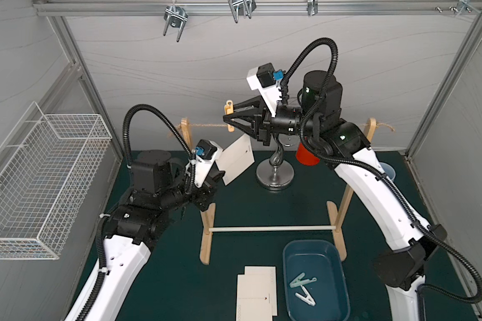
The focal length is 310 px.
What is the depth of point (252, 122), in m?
0.593
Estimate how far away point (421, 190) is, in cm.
116.6
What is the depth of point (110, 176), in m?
1.185
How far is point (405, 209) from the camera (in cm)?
51.4
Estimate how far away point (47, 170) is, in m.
0.751
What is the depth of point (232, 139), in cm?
65.8
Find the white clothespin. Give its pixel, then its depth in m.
(308, 298), 0.856 m
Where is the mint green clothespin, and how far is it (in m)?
(296, 282), 0.879 m
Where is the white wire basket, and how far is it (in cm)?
(32, 204), 69.0 cm
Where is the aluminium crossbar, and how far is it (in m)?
(467, 5), 0.786 m
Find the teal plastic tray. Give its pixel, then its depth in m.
(320, 259), 0.941 m
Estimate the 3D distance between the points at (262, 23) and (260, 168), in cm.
50.2
